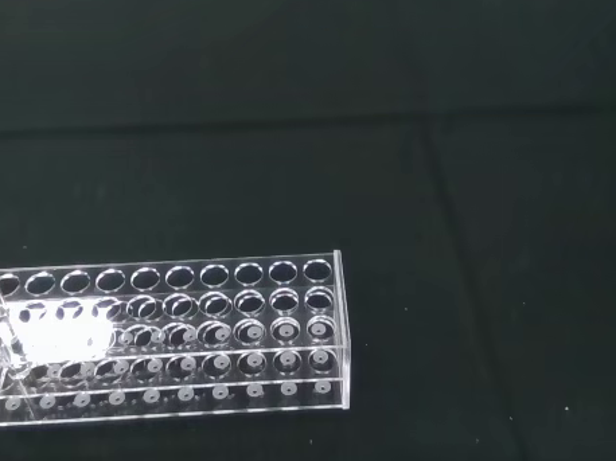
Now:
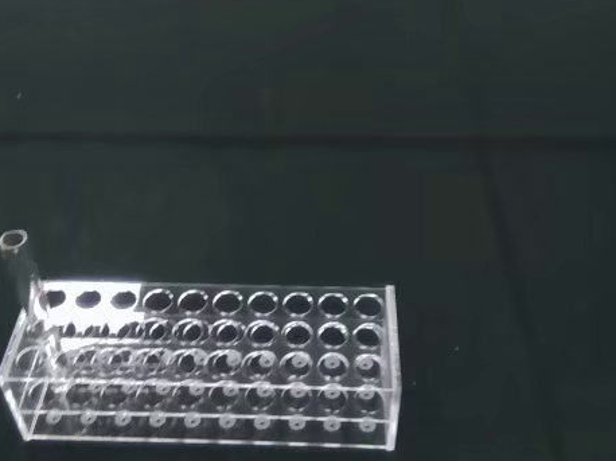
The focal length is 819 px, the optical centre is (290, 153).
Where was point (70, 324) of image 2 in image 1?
[24, 310]
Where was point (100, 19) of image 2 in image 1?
[41, 18]
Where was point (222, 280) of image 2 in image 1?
[173, 257]
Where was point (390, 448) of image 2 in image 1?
[346, 406]
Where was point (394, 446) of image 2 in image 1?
[349, 404]
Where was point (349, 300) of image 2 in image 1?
[297, 266]
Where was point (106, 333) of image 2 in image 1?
[61, 316]
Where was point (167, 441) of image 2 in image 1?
[128, 418]
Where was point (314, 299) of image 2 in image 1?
[263, 268]
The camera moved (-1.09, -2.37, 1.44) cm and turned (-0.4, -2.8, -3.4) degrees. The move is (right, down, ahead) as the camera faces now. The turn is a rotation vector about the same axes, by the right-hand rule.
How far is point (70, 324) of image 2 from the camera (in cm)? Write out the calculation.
Same point in image 1: (24, 310)
Lens distortion: small
With the camera's turn undone = (24, 310) rotated by (0.4, 2.8, 3.4) degrees = (59, 287)
Parallax in y = 287 − 324 = -37 px
Pixels from centre = 287 − 153 = 134 px
Depth = (focal length × move down − pixels from centre × move ahead) / parallax = (819 × (-2.37) − 134 × 1.44) / (-37) = (-1941.03 − 192.96) / (-37) = -2133.99 / (-37) = 57.7 cm
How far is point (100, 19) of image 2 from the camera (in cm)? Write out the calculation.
Same point in image 1: (41, 18)
Lens distortion: small
With the camera's turn undone = (41, 18) rotated by (0.4, 2.8, 3.4) degrees = (92, 1)
Parallax in y = 1 − 19 = -18 px
Pixels from centre = 1 − 153 = -152 px
Depth = (focal length × move down − pixels from centre × move ahead) / parallax = (819 × (-2.37) − (-152) × 1.44) / (-18) = (-1941.03 − (-218.88)) / (-18) = -1722.15 / (-18) = 95.7 cm
